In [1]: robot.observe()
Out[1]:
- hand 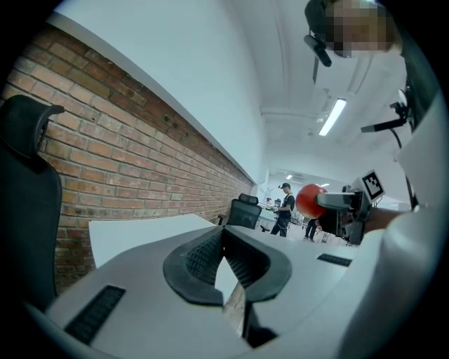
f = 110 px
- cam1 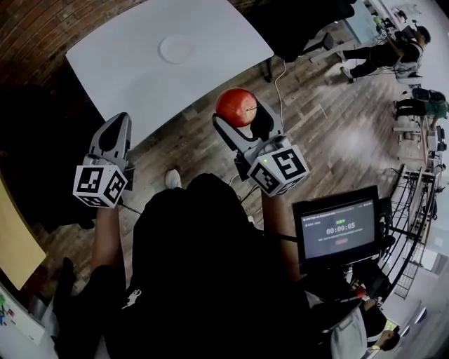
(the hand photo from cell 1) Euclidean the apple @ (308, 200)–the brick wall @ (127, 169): 0.7 metres
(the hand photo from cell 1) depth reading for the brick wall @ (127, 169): 0.4 metres
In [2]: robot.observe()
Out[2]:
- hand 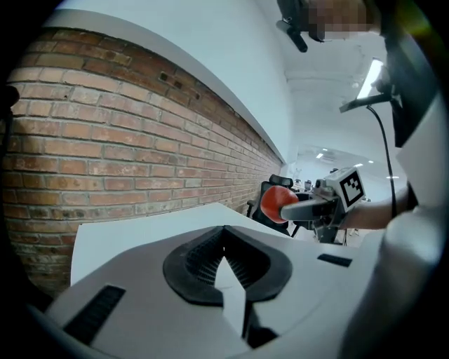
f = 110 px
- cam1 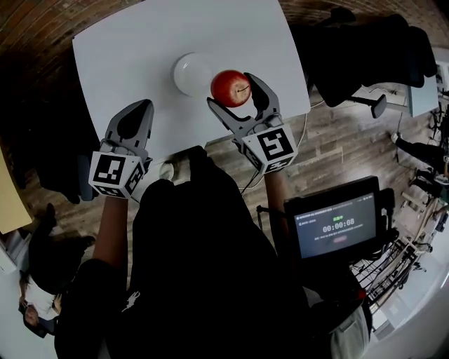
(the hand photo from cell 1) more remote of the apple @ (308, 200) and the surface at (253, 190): The surface at (253, 190)
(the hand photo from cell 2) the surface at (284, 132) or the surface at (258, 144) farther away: The surface at (284, 132)
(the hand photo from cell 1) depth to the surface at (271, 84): 1.5 metres
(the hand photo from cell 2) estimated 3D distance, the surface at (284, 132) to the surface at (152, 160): 2.0 metres
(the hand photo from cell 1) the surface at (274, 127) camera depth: 2.7 metres
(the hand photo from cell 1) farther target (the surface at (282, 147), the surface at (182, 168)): The surface at (282, 147)
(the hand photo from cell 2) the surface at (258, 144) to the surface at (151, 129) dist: 1.1 metres
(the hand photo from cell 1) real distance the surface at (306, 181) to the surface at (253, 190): 3.8 metres
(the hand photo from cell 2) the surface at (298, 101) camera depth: 2.0 metres
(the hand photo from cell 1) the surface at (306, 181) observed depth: 4.8 metres
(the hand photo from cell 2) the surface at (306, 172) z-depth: 4.7 metres
